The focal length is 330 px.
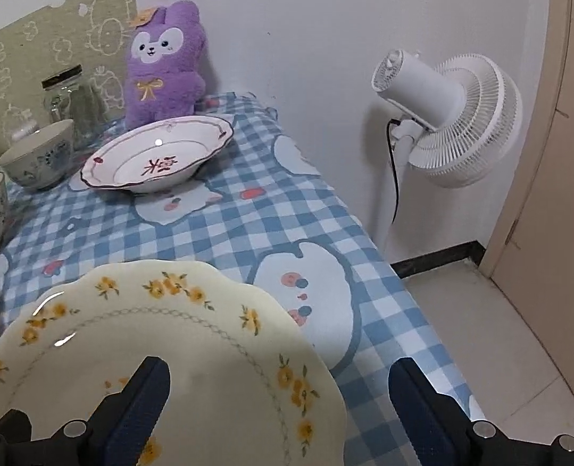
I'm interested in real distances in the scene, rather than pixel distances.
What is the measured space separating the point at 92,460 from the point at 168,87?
487mm

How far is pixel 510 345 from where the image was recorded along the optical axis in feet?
2.964

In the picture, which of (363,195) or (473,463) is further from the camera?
(363,195)

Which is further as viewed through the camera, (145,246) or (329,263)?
(145,246)

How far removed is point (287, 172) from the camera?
0.323m

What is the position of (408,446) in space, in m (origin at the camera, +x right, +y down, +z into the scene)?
(0.062, 0.103, 0.128)

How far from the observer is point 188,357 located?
16.3cm

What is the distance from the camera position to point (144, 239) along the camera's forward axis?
0.256 m

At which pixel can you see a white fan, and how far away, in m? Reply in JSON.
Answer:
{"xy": [451, 117], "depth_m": 0.513}

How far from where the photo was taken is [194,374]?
0.509 ft

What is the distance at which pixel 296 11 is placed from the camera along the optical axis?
0.524m

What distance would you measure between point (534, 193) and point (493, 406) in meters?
0.692

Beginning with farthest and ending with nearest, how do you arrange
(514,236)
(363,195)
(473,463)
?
1. (514,236)
2. (363,195)
3. (473,463)

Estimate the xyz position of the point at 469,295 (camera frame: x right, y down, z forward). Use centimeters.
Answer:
(69.6, 21.8, 108.9)

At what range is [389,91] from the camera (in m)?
0.501

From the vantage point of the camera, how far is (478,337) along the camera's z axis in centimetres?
94.8

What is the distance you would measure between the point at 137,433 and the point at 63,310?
135 millimetres

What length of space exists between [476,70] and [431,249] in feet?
2.530
